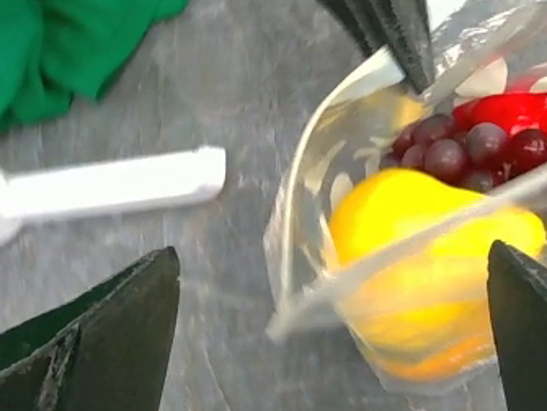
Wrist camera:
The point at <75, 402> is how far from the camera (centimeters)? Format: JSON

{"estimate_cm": 9.6}

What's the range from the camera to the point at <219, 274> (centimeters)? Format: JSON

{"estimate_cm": 42.5}

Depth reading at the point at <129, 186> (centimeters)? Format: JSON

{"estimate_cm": 44.0}

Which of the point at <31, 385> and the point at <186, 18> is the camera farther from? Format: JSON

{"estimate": "point at <186, 18>"}

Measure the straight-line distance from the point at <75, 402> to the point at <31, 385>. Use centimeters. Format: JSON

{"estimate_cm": 1.4}

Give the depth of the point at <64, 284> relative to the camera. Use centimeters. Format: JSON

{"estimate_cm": 45.7}

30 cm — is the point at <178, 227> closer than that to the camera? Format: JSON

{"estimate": false}

